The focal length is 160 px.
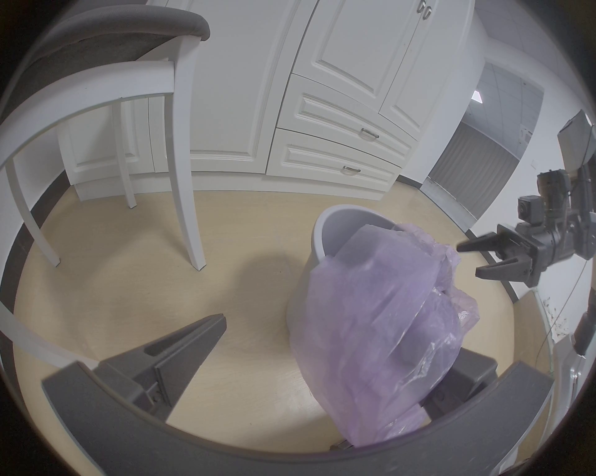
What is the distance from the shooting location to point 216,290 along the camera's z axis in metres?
0.326

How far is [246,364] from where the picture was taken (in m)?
0.244

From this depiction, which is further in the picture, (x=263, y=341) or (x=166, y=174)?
(x=166, y=174)

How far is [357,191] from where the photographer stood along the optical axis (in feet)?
2.800

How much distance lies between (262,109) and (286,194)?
0.354 metres

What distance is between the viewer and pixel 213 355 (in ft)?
0.771

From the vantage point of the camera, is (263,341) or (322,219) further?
(263,341)

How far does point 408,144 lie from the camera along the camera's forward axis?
2.243 ft

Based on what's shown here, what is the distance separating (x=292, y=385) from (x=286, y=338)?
9.6cm

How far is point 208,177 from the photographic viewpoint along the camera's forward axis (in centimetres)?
52.1

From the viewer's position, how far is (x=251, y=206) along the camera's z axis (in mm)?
568

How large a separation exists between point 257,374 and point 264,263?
10.19 inches

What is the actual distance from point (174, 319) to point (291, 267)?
30.5cm

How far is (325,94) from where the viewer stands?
417 millimetres

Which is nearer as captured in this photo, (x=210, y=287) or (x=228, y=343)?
(x=228, y=343)

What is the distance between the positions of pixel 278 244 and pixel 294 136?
0.380m

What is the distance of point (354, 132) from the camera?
21.98 inches

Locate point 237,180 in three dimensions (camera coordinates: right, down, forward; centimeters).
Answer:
(-23.2, -22.2, 57.7)

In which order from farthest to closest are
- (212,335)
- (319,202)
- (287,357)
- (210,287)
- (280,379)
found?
(319,202), (210,287), (287,357), (280,379), (212,335)

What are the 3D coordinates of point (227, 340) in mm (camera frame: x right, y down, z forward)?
(-135, 197, 264)

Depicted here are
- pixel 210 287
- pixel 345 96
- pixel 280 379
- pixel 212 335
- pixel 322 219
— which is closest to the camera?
pixel 212 335

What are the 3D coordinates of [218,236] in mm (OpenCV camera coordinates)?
(-225, -7, 432)

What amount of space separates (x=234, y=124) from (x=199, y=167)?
0.612ft
